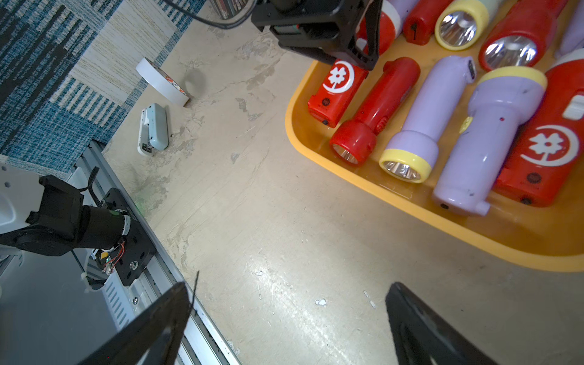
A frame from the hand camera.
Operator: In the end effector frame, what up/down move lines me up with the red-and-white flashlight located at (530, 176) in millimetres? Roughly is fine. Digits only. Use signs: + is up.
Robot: 17
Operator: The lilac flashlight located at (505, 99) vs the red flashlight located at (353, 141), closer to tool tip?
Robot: red flashlight
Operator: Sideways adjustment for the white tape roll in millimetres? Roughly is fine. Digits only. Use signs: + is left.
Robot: 247
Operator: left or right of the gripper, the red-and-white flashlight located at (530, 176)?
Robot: right
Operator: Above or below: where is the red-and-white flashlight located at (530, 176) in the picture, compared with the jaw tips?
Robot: above
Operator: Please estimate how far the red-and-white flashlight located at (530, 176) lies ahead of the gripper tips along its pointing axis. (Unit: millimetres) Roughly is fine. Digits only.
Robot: 87
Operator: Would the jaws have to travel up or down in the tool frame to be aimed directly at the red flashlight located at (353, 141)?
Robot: up
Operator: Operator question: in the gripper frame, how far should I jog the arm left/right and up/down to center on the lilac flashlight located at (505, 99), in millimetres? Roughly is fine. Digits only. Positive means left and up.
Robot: -185, 68
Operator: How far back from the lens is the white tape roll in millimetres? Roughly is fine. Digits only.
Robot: 379
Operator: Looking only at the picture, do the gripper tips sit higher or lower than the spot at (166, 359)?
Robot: higher
